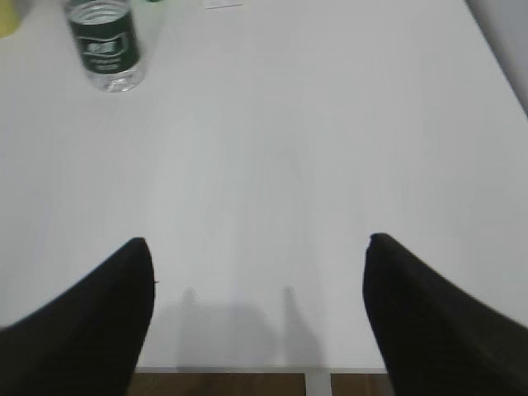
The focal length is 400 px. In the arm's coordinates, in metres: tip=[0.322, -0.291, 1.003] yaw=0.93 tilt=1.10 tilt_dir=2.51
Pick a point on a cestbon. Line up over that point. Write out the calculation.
Cestbon: at (104, 44)
Spot straight below the gripper: below the picture
Offset right in the picture ≈ -0.142 m
Offset up in the picture ≈ 0.281 m
Picture right, in the arm's axes = (cos(yaw), sin(yaw)) = (cos(0.93), sin(0.93)) = (0.598, 0.802)
Picture up, in the arm's axes = (-sin(yaw), cos(yaw)) = (-0.802, 0.598)
Move = offset right × picture right + offset up × picture up = -0.142 × (0.598, 0.802) + 0.281 × (-0.802, 0.598) = (-0.310, 0.054) m
New position = tip + move = (0.322, -0.291) + (-0.310, 0.054) = (0.012, -0.237) m
Distance to move = √((-0.310)² + 0.054²) = 0.315 m
Lined up to begin with (within 0.02 m)? 0.315 ≥ 0.02, so no
